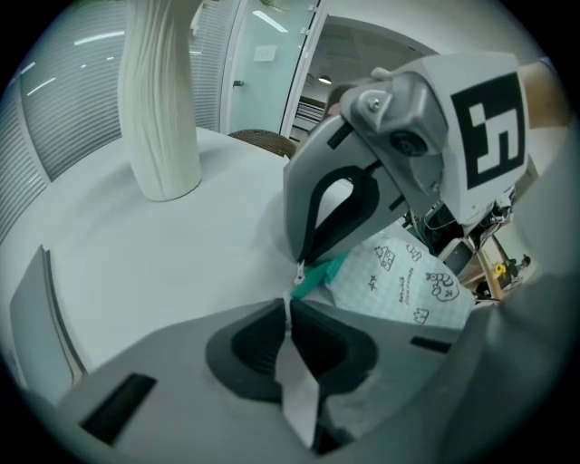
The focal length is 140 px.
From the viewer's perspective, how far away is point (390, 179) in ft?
0.302

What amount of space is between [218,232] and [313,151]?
0.381ft

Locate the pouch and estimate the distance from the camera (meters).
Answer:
[408,281], 0.116 meters

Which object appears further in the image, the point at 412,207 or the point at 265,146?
the point at 265,146

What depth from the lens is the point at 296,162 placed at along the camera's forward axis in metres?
0.091

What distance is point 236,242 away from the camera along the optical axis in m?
0.133

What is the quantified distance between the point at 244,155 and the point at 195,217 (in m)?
0.184

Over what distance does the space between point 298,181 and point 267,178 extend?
135mm

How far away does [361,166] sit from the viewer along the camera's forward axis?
0.088 meters

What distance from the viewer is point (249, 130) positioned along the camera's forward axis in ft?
2.164

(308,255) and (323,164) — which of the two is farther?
(308,255)

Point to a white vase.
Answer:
[163, 109]

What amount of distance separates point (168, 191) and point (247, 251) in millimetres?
127

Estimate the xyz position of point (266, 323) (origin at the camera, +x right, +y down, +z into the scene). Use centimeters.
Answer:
(-1.1, 4.6, 6.1)

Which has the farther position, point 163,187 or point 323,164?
point 163,187

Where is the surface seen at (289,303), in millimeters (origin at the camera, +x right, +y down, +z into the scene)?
(1, 50, 90)

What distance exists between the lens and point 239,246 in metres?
0.130

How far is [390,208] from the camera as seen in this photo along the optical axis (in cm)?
10.3

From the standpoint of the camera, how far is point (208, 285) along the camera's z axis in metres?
0.101
